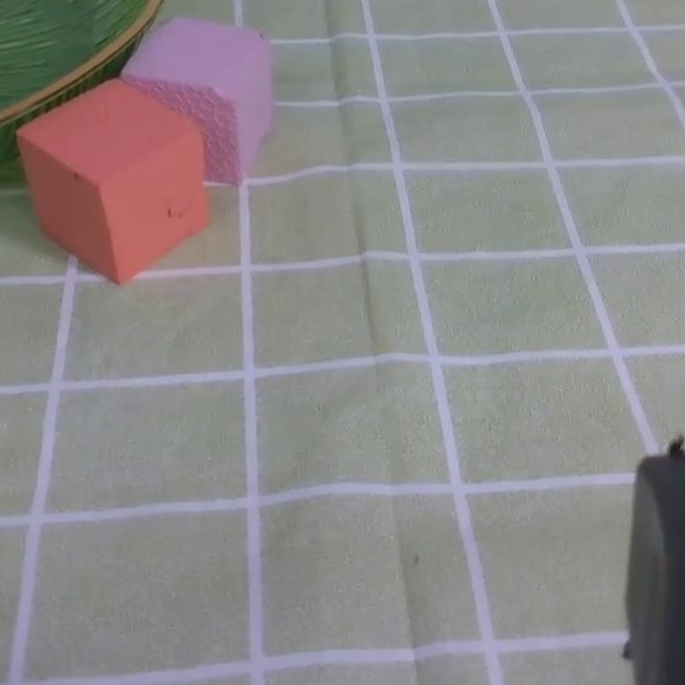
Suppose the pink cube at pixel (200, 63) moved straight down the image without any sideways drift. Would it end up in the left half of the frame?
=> yes
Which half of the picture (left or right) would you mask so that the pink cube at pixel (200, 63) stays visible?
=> right
